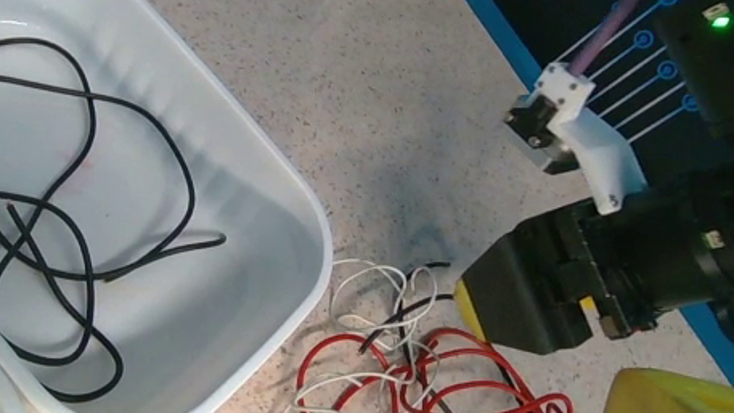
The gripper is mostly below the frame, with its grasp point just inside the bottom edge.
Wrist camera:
How far do I need to slide sideways to line up with the white tray at (301, 220)?
Right 3 millimetres
What's the depth to the white tray at (301, 220)?
(A) 171 millimetres
(B) 93 millimetres
(C) 315 millimetres
C
